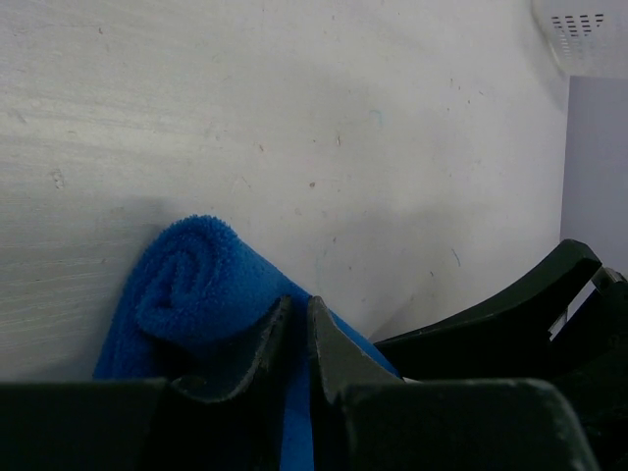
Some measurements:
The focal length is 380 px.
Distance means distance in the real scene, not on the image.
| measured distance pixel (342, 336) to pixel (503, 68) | 37.0 centimetres. |
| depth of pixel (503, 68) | 36.7 centimetres. |
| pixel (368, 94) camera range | 20.5 centimetres. |
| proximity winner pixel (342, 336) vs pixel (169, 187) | Pixel (342, 336). |
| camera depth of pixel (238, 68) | 14.3 centimetres. |
